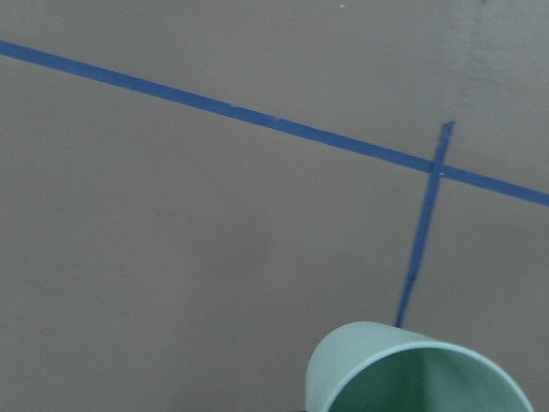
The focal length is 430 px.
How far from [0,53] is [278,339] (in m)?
0.29

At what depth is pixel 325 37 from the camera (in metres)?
0.34

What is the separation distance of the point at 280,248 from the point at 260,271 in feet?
0.08

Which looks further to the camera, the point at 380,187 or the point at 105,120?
the point at 380,187

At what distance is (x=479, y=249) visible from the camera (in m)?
0.35

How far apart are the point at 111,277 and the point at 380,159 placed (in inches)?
8.71

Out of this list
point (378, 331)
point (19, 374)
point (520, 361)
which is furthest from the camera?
point (520, 361)

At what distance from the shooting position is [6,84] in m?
0.30

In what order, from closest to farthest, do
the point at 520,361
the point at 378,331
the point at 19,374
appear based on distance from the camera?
the point at 378,331 → the point at 19,374 → the point at 520,361

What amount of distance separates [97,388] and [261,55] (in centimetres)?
27.1

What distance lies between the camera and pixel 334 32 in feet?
1.11

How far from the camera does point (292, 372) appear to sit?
329mm

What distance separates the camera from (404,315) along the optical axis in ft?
1.12

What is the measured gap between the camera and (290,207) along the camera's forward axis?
331 mm

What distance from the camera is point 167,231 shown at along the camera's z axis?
0.32m

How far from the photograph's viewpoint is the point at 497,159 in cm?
35.7

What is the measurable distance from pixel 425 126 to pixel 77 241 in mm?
279

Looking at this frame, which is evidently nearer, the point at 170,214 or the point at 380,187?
the point at 170,214

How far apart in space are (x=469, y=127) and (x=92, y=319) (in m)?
0.33

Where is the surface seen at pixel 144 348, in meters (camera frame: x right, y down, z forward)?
(-0.094, 0.103, 0.315)

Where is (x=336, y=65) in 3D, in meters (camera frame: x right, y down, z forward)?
(0.049, -0.110, 0.339)

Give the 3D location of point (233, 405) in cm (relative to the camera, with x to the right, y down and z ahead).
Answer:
(-3.0, 14.8, 32.2)
